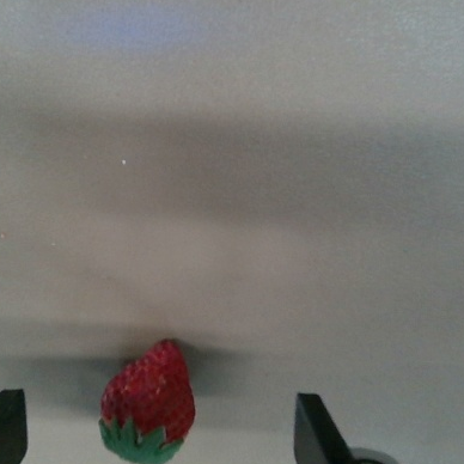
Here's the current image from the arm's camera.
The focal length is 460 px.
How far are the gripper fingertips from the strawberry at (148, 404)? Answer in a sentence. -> The strawberry at (148, 404) sits 1.7 cm from the gripper's fingertips.
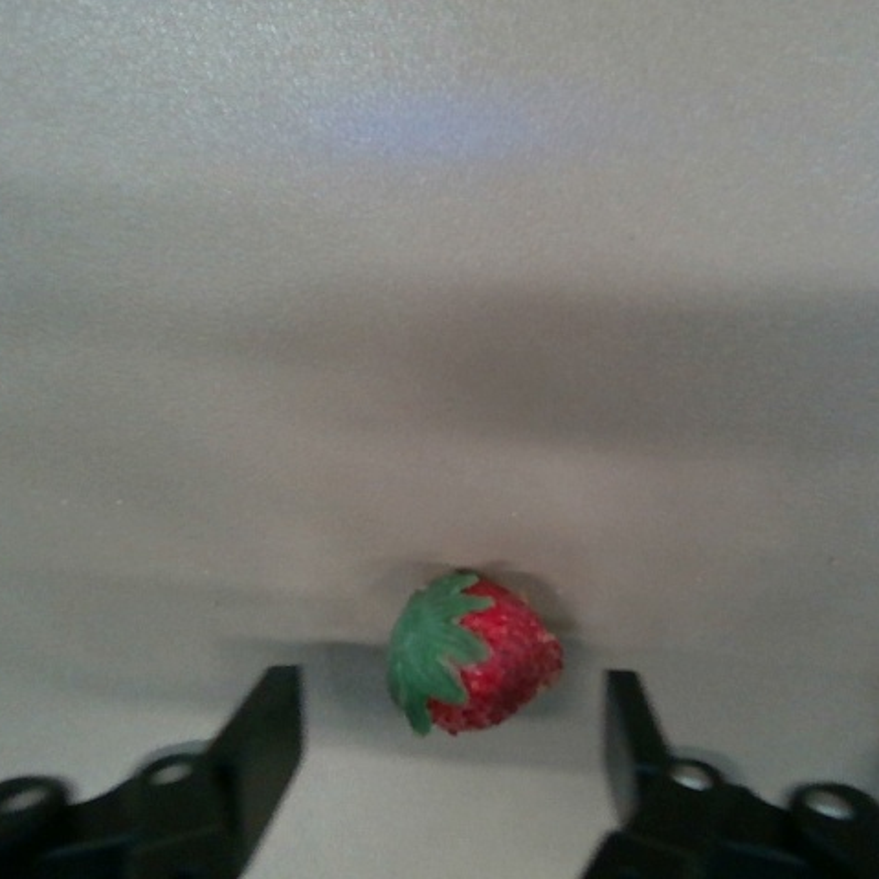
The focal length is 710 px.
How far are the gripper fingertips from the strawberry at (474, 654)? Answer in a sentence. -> The strawberry at (474, 654) sits 3.5 cm from the gripper's fingertips.
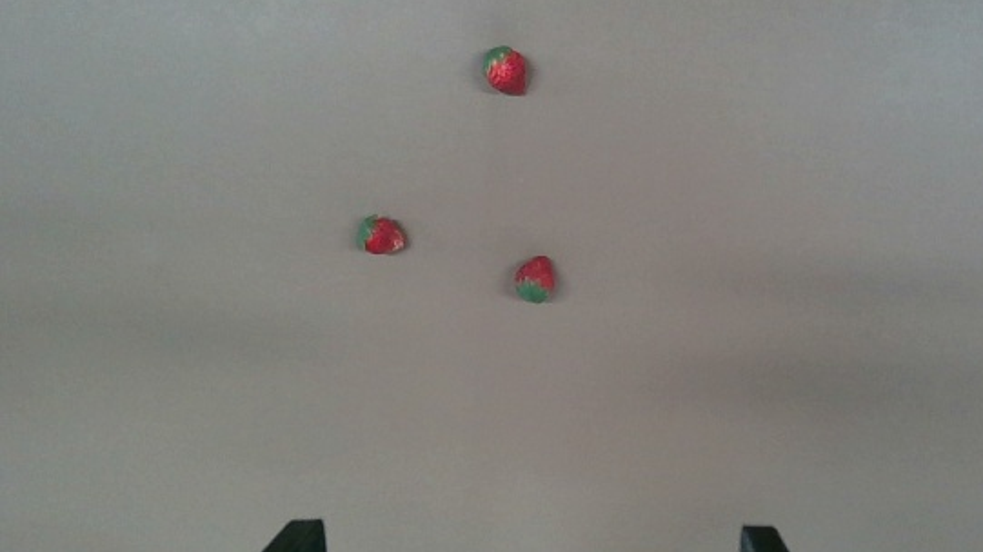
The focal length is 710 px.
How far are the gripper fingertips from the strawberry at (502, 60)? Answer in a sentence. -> The strawberry at (502, 60) sits 42.9 cm from the gripper's fingertips.
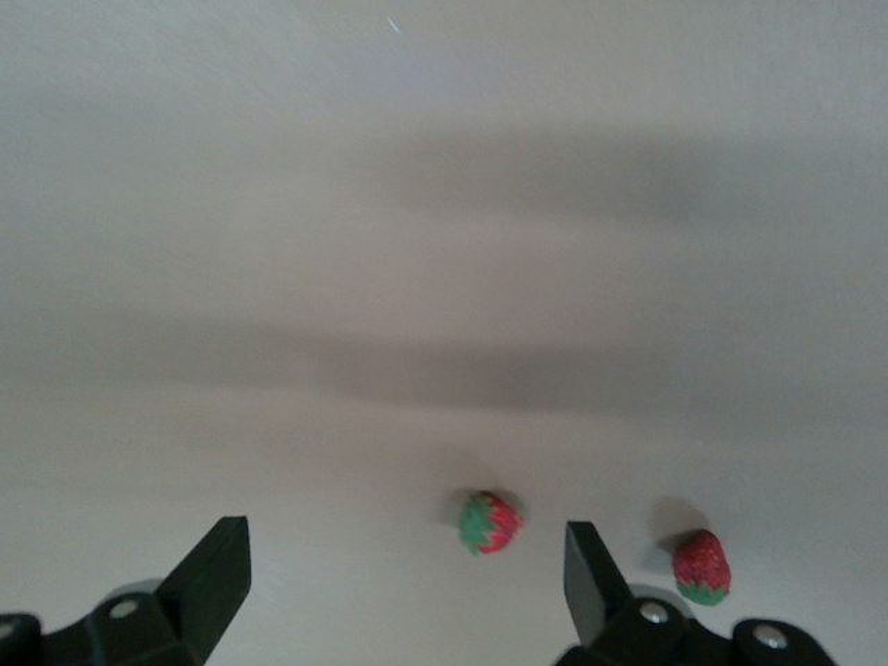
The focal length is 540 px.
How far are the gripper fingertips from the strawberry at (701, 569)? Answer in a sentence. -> The strawberry at (701, 569) sits 22.2 cm from the gripper's fingertips.
